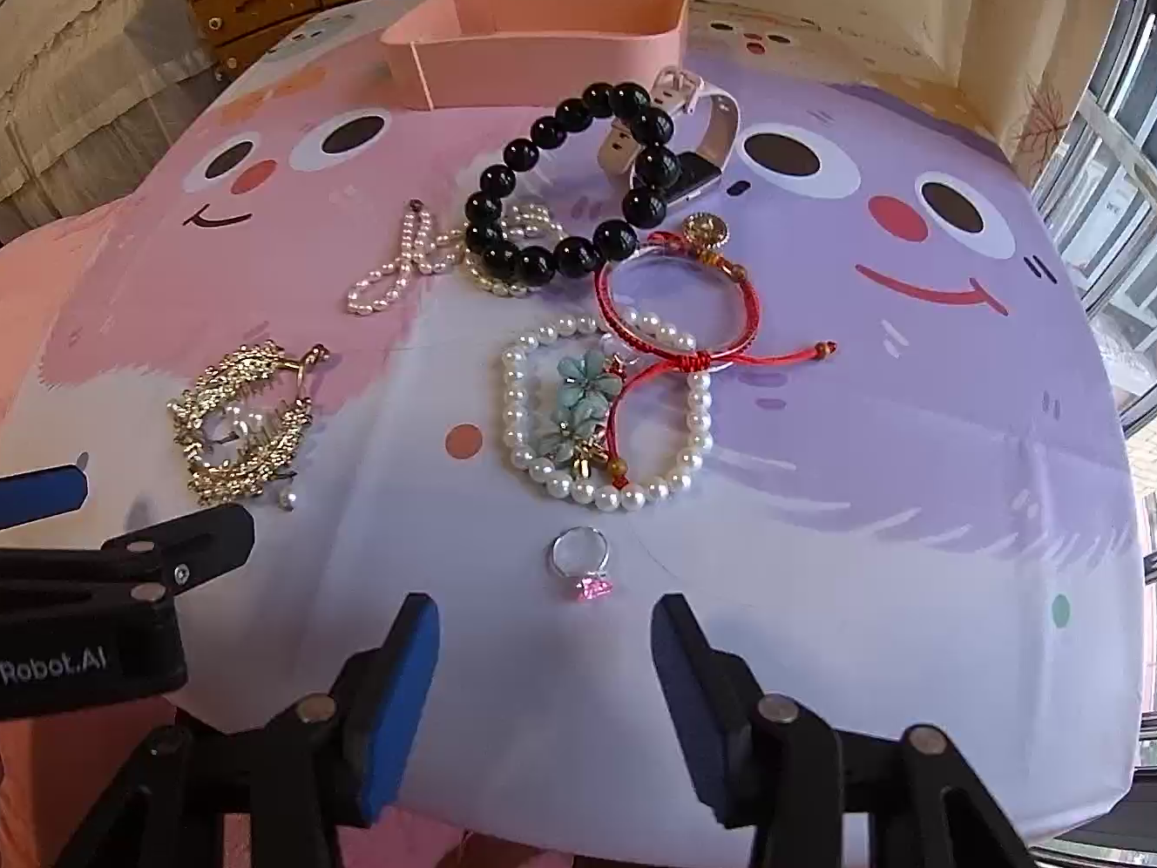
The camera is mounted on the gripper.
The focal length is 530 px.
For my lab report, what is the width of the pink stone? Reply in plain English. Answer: From the image, the width of the pink stone is estimated at 1.8 centimeters.
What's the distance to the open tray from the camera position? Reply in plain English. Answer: The picture puts the open tray at a depth of 21.7 centimeters.
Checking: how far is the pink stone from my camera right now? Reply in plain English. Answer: From where the picture was taken, the pink stone is about 15.6 centimeters away.
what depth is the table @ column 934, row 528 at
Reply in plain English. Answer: Seen from the camera, the table lies at a depth of 14.3 centimeters.
